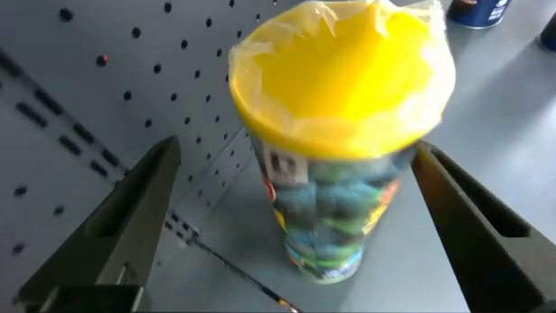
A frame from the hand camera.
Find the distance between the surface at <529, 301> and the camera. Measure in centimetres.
7.0 cm
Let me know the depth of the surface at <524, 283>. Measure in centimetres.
7.1 cm
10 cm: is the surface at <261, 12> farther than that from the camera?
yes
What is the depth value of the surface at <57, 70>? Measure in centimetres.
13.9 cm
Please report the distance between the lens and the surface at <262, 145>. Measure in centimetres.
9.8 cm
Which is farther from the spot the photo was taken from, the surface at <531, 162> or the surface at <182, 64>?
the surface at <531, 162>
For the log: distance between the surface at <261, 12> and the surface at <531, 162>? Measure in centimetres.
28.2 cm
